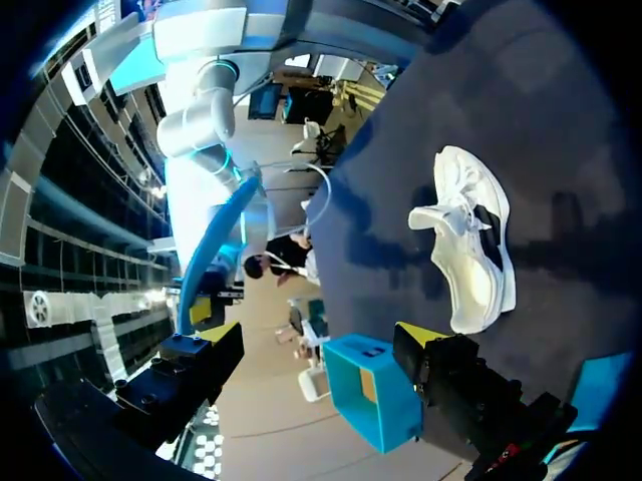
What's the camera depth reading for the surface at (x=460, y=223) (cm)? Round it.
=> 21 cm
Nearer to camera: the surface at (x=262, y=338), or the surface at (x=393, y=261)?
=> the surface at (x=393, y=261)
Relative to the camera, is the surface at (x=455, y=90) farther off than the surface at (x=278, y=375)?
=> no
